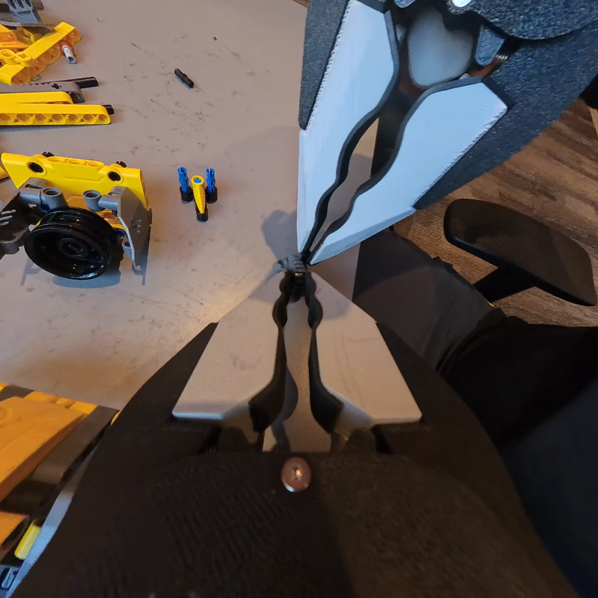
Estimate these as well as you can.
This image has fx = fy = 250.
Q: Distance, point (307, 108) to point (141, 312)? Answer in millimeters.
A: Roughly 131 mm
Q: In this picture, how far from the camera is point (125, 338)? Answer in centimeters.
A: Roughly 13.4 cm
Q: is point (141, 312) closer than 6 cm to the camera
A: No
